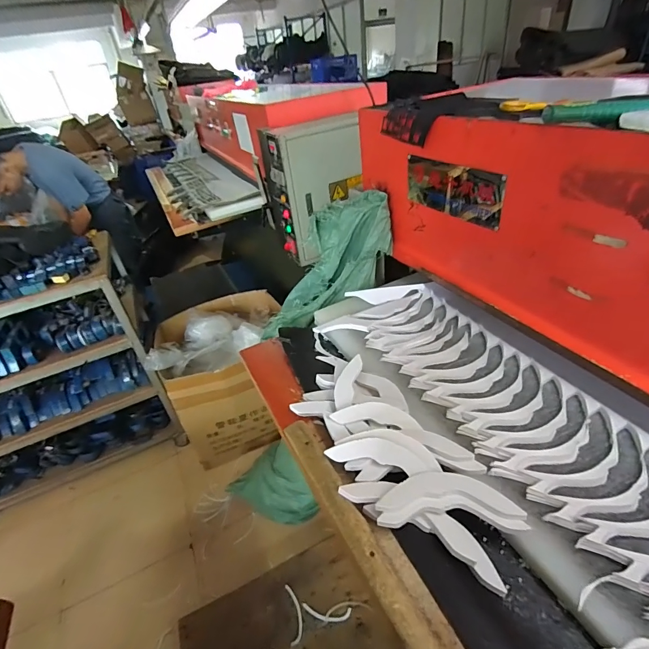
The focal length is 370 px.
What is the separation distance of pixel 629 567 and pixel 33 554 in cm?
207.7

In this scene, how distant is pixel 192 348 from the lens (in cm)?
181.9

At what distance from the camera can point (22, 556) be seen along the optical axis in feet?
5.185

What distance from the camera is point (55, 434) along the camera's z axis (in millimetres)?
1692

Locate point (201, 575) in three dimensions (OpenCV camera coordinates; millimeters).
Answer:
(-485, 986, 1466)

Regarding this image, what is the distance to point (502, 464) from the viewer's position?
55.3 centimetres

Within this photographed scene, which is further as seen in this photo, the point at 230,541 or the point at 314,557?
the point at 230,541

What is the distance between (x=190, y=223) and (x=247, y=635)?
1.615 m

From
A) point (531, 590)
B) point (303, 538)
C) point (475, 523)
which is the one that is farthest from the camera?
point (303, 538)

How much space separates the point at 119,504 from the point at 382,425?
64.18 inches

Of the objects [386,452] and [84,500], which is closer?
[386,452]

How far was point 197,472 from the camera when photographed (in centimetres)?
188.3

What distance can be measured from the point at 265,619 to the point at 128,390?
1.112 m

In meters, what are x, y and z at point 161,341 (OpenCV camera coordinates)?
(-0.803, 0.082, 1.838)

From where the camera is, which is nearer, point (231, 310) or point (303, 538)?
point (303, 538)

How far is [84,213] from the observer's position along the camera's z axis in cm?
211.0

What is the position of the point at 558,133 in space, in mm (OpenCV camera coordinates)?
(346, -281, 550)

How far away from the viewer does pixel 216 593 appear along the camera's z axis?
142.4 cm

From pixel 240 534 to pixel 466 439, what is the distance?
1311 mm

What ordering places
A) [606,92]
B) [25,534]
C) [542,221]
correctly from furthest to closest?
1. [25,534]
2. [606,92]
3. [542,221]

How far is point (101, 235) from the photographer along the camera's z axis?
1.807m

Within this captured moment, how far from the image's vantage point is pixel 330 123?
1.333 metres

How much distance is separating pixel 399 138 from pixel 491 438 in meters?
0.638
